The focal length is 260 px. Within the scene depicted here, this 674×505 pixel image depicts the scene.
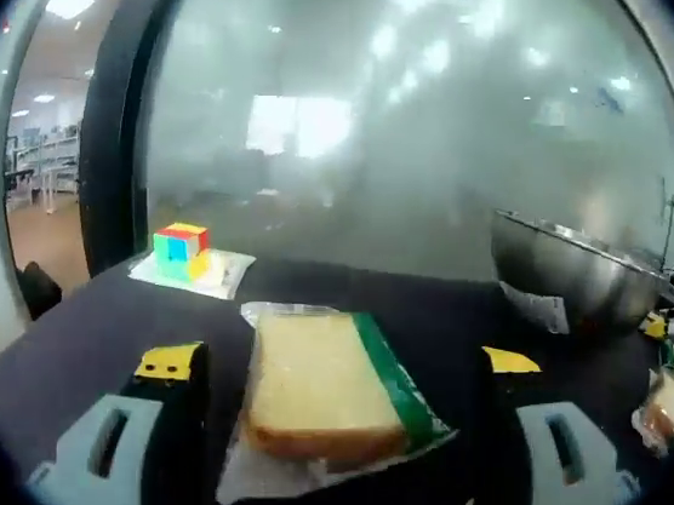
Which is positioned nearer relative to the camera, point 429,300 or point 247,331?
point 247,331

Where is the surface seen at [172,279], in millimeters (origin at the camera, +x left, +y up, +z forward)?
(181, -30, 241)

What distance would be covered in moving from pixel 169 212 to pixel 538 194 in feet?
2.16

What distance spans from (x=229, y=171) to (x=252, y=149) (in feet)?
0.16

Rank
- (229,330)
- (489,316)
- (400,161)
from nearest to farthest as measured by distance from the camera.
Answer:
(229,330) → (489,316) → (400,161)

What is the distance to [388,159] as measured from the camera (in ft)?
1.13

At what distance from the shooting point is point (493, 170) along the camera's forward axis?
0.35m

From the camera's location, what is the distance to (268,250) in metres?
0.38

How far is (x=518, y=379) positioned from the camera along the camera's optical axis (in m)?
0.07

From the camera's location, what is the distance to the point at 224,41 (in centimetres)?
27.1

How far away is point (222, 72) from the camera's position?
0.29 meters

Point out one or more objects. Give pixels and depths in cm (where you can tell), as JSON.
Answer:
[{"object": "coloured puzzle cube", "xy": [182, 251], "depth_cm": 23.7}, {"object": "dark counter", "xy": [87, 327]}, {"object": "steel bowl", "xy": [575, 267]}]

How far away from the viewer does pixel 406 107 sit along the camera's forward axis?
0.32m

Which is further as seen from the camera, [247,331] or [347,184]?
[347,184]

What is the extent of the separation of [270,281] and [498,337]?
0.27 meters

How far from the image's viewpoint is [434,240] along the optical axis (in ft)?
1.26

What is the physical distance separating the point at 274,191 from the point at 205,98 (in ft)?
0.63

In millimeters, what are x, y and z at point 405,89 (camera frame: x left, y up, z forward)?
(-100, 237, 309)
